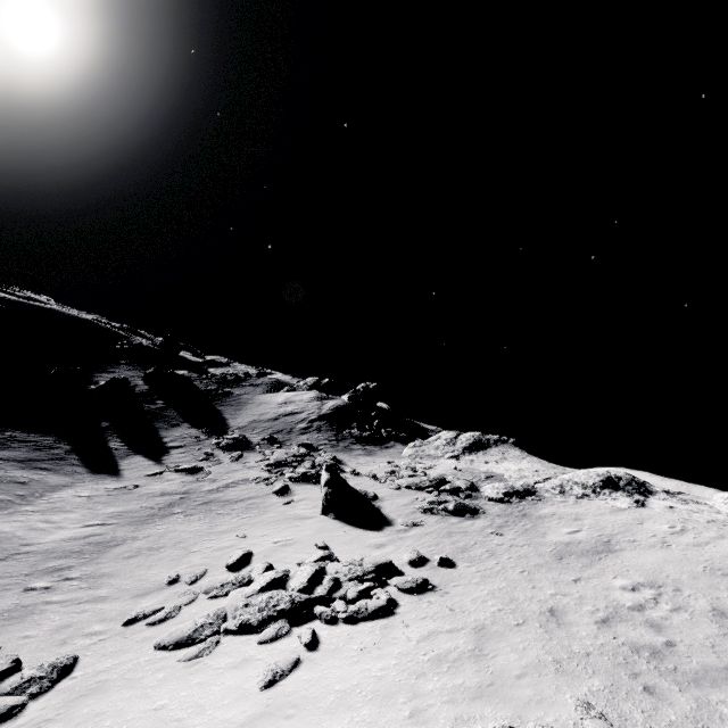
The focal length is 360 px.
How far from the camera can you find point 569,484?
69.1ft

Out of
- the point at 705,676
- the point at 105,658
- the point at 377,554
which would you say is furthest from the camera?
the point at 377,554

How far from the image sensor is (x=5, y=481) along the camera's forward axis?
20.1m

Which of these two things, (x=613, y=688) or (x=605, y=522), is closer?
(x=613, y=688)

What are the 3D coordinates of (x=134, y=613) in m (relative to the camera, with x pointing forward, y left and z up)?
(11.23, 7.07, -7.71)

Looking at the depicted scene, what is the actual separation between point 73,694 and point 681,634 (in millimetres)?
14063

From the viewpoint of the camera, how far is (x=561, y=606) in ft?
32.1

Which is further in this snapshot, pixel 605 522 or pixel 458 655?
pixel 605 522

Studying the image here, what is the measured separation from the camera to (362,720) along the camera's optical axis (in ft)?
21.5

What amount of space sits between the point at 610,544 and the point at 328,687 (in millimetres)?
11966

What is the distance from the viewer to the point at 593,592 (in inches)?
418

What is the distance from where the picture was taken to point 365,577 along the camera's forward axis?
38.5 ft

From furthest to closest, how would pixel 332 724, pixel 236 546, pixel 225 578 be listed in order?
pixel 236 546 → pixel 225 578 → pixel 332 724

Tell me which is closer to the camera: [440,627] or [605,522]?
[440,627]

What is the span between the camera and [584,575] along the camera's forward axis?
11.6 meters

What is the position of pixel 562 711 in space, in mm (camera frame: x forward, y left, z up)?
(6332, -3453, -6045)

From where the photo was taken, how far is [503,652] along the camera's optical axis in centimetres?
798

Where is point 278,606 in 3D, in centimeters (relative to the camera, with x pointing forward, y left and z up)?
(1038, 245, -692)

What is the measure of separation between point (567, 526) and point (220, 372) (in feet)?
148

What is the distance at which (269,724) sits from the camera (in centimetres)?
670

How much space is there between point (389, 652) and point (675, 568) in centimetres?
1012

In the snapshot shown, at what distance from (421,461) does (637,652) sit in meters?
21.0

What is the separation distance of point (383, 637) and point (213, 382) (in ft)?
138
